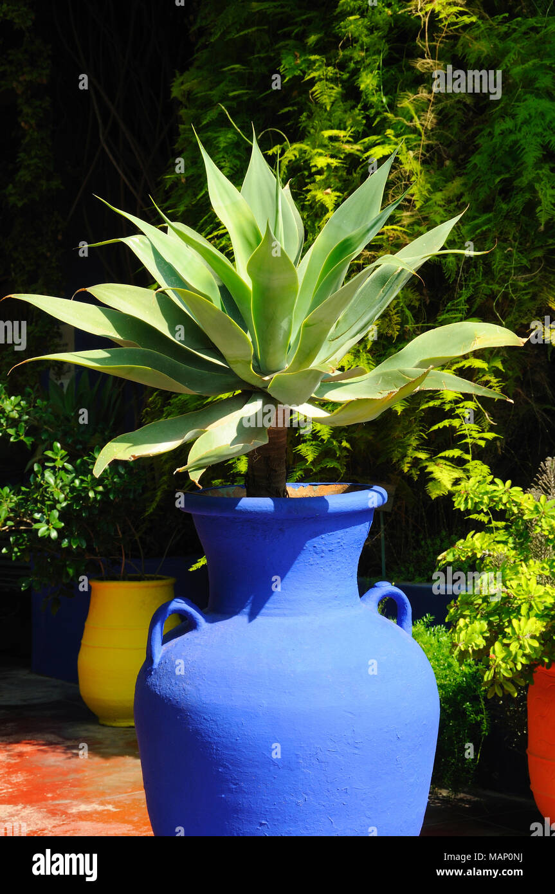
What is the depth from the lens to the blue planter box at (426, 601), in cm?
412.9
